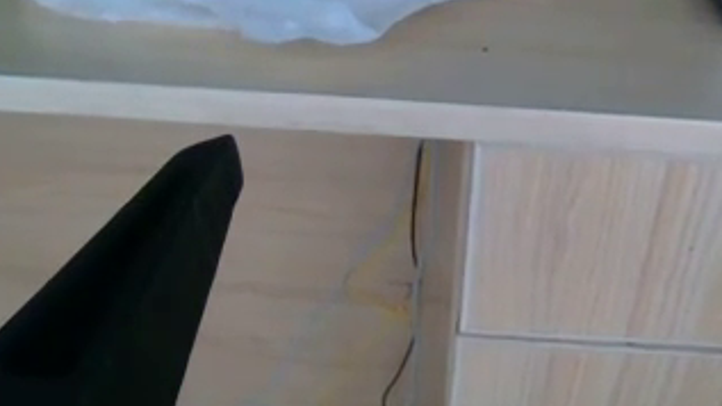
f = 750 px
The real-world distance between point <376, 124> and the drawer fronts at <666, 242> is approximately 6.1 in.
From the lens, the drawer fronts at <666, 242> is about 13.9 in away.
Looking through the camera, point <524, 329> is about 15.9 in away.
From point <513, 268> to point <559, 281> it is 1.0 in.
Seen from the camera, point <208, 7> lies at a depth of 14.5 in.
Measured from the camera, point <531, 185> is 13.5 in away.
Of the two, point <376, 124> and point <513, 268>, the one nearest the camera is point <376, 124>.
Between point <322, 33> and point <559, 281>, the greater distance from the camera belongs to point <559, 281>.
